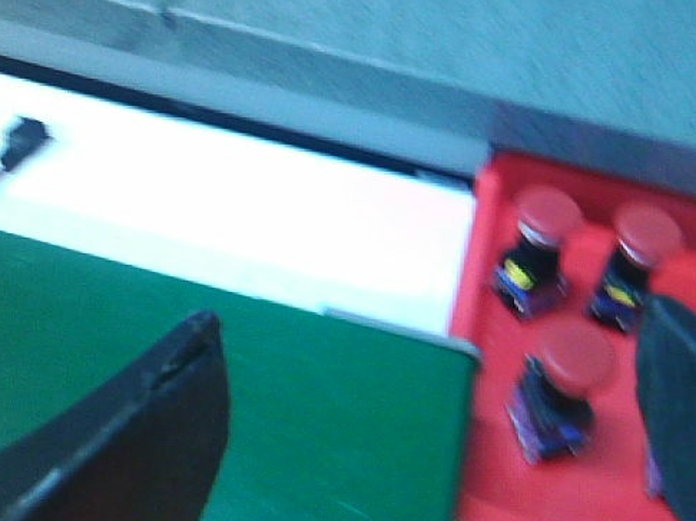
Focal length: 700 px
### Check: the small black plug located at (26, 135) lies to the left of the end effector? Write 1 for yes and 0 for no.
1

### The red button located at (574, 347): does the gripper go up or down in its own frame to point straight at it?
down

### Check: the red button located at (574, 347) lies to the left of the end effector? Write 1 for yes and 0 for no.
0

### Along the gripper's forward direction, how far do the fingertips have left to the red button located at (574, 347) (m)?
around 0.186 metres

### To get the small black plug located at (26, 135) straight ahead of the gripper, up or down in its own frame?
down

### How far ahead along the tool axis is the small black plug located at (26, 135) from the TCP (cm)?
around 35.0 centimetres

